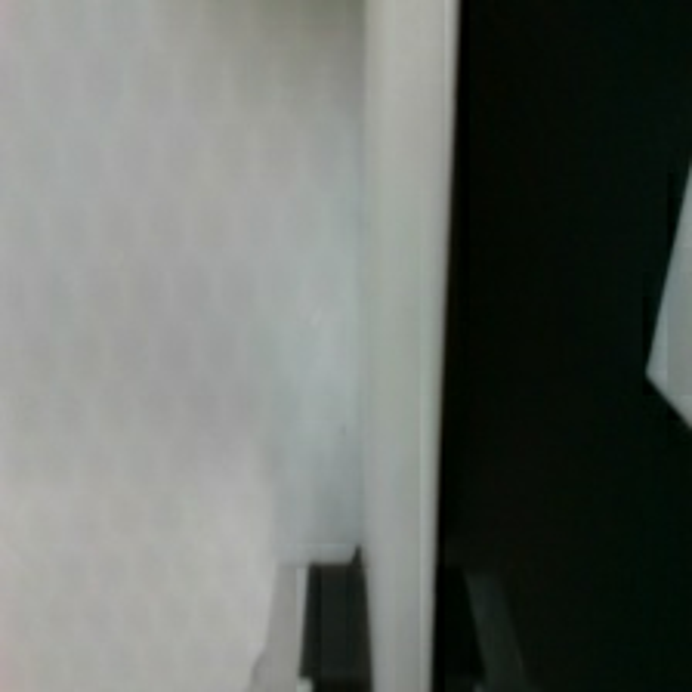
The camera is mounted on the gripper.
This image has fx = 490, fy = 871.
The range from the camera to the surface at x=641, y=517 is 4 inches.
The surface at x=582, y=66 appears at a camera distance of 3 inches.
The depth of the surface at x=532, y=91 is 3 inches.
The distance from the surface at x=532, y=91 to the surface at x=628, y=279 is 1 inch.
